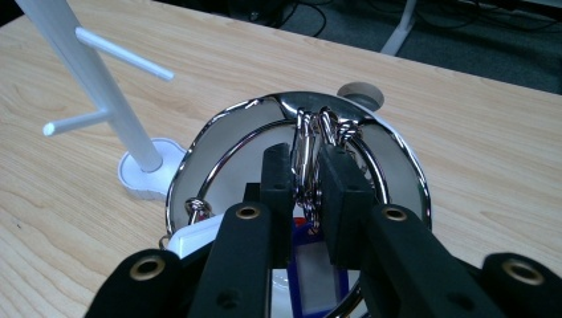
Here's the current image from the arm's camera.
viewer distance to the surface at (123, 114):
20 centimeters
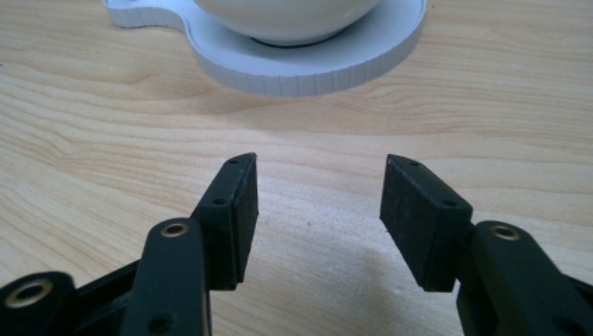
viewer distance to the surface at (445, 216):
7 centimeters
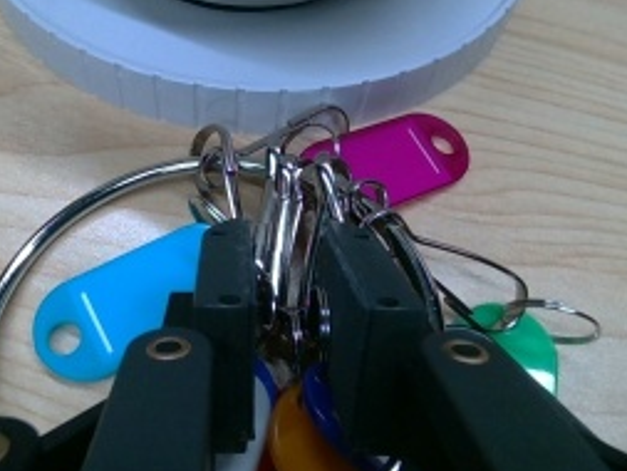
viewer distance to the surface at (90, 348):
10 centimeters
